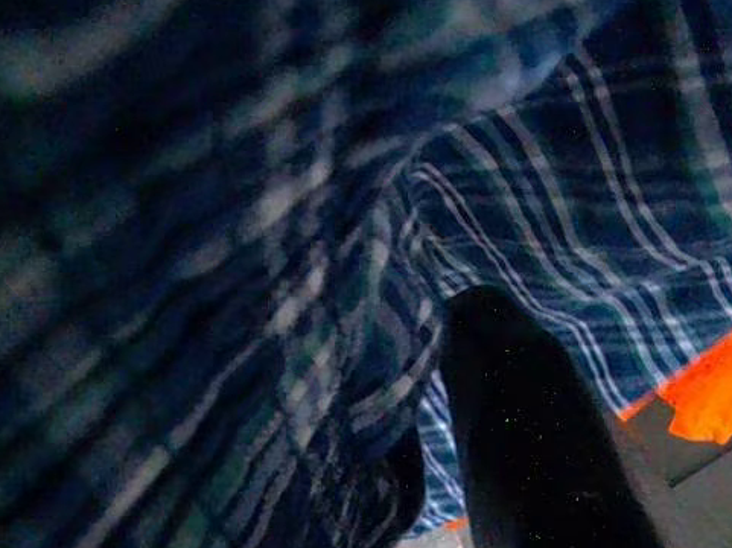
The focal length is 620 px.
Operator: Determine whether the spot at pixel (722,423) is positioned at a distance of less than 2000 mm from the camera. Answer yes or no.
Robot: yes
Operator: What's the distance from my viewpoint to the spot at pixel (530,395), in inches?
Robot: about 2.8 in
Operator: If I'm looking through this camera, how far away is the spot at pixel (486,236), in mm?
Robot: about 114 mm
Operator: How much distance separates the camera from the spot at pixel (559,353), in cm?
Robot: about 7.7 cm
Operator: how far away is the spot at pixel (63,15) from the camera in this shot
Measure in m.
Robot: about 0.054 m
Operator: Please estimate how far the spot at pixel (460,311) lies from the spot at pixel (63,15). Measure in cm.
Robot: about 5.8 cm
